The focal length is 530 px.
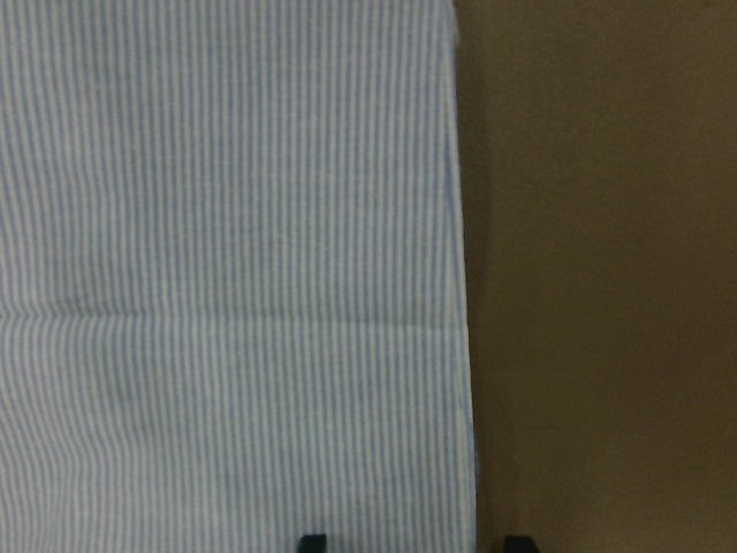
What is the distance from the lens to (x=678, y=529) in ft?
0.490

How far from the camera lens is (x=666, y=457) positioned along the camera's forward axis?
147 mm

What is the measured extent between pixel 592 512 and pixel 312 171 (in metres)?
0.122

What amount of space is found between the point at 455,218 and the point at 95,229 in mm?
97

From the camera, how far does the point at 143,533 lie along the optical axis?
0.519ft

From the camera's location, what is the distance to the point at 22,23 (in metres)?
0.133

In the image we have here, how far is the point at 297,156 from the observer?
0.139 metres

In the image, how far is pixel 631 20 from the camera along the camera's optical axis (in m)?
0.132

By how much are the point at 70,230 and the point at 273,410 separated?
0.074 meters

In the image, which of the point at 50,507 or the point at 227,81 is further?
the point at 50,507

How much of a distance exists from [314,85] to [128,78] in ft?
0.158

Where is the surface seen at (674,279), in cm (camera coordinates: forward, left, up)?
(14.1, -8.0, -0.1)

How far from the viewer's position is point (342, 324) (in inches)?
5.72

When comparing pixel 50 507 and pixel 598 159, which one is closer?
pixel 598 159

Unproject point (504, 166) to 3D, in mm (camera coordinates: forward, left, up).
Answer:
(138, -35, 28)

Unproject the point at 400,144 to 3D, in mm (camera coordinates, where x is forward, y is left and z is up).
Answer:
(138, -8, 34)

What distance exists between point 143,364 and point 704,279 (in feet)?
0.504

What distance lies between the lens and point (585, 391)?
14.5 centimetres

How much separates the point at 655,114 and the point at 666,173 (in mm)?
15

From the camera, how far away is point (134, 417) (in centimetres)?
15.2
